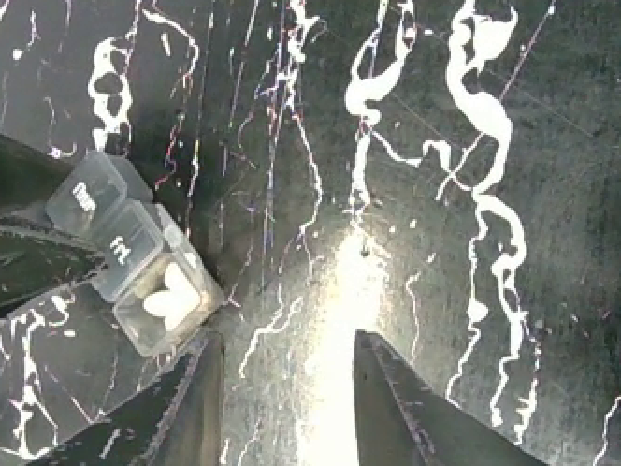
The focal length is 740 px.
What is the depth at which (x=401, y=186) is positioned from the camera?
0.903 ft

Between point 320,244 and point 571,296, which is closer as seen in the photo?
point 571,296

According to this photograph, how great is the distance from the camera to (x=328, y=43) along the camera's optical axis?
290mm

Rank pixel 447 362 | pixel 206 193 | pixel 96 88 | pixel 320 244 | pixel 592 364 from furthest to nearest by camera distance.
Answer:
pixel 96 88 → pixel 206 193 → pixel 320 244 → pixel 447 362 → pixel 592 364

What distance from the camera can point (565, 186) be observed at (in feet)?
0.824

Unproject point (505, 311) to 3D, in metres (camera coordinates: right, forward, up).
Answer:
(0.068, 0.258, -0.028)

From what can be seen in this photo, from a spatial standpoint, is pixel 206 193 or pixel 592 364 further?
pixel 206 193

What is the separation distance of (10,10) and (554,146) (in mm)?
272

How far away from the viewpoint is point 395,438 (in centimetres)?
10.4

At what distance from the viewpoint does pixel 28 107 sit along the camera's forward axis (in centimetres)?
35.6

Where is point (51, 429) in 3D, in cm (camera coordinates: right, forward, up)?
(-12.3, 34.2, -9.3)

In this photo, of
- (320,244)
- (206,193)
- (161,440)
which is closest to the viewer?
(161,440)

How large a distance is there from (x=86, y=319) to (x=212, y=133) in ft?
0.346

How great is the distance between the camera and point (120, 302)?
1.003 ft

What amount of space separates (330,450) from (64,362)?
0.452ft

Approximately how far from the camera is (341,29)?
0.944ft

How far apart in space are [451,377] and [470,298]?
0.096 ft

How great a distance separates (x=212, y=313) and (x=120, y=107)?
104 millimetres

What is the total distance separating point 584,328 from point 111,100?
0.224 meters

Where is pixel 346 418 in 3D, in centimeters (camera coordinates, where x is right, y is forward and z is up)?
(1.4, 28.1, -7.1)

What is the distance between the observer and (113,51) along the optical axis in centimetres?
33.5

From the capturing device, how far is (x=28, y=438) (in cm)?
34.9

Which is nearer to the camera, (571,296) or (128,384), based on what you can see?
(571,296)
